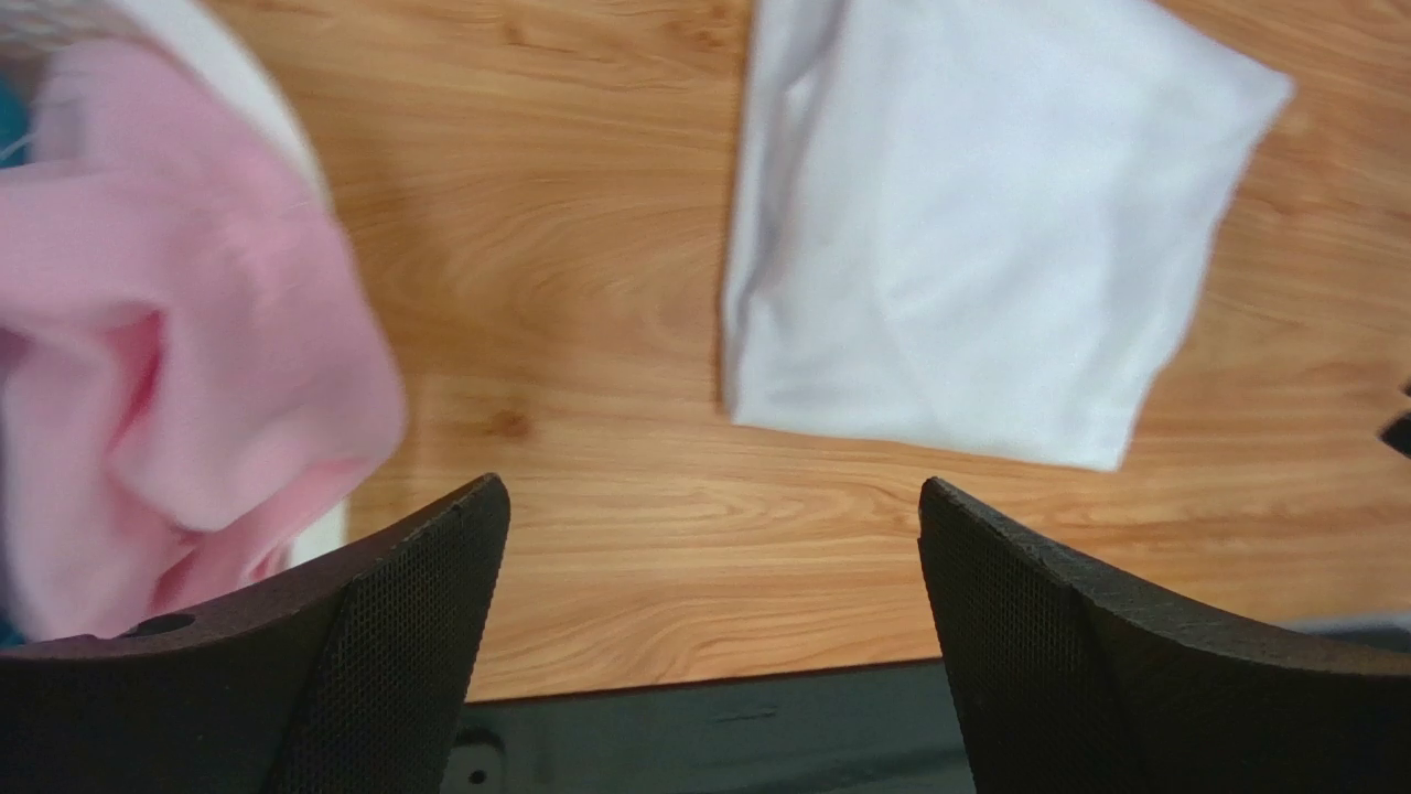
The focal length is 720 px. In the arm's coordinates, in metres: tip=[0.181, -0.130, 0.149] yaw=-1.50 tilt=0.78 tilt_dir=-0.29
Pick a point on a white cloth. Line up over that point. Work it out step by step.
White cloth: pixel (997, 147)
Where the gripper would land: (593, 398)
Error right in the picture ≈ 0.171 m
Error up in the picture ≈ 0.103 m
Picture right, in the arm's axes = (cos(yaw), sin(yaw)) = (cos(-1.50), sin(-1.50)) = (0.071, -0.997)
Picture up, in the arm's axes = (-sin(yaw), cos(yaw)) = (0.997, 0.071)
Move = error right · picture right + error up · picture up = 0.171 · (0.071, -0.997) + 0.103 · (0.997, 0.071) = (0.115, -0.163) m
Target = tip + move = (0.181, -0.130) + (0.115, -0.163) = (0.296, -0.293) m
Length of the move = √(0.115² + (-0.163)²) = 0.199 m
Lined up before the move (within 0.02 m)? 0.199 ≥ 0.02, so no
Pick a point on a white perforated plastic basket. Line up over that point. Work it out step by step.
White perforated plastic basket: pixel (207, 58)
Where the gripper would land: (593, 398)
Error right in the picture ≈ -0.097 m
Error up in the picture ≈ 0.091 m
Picture right, in the arm's axes = (cos(yaw), sin(yaw)) = (cos(-1.50), sin(-1.50)) = (0.071, -0.997)
Picture up, in the arm's axes = (-sin(yaw), cos(yaw)) = (0.997, 0.071)
Move = error right · picture right + error up · picture up = -0.097 · (0.071, -0.997) + 0.091 · (0.997, 0.071) = (0.084, 0.103) m
Target = tip + move = (0.181, -0.130) + (0.084, 0.103) = (0.265, -0.027) m
Length of the move = √(0.084² + 0.103²) = 0.133 m
Lined up before the move (within 0.02 m)? 0.133 ≥ 0.02, so no
